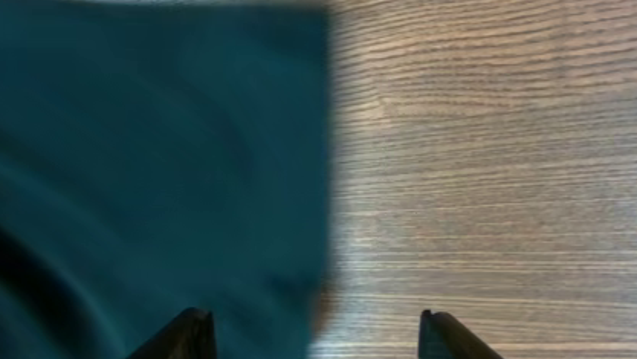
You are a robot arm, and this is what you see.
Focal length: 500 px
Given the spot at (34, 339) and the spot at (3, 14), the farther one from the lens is the spot at (34, 339).
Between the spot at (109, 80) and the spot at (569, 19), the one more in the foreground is the spot at (569, 19).
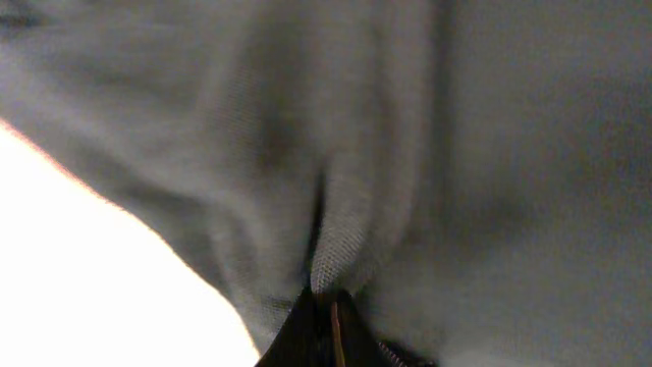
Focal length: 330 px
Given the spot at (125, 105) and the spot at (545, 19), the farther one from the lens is the spot at (125, 105).
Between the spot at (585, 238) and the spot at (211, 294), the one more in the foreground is the spot at (585, 238).
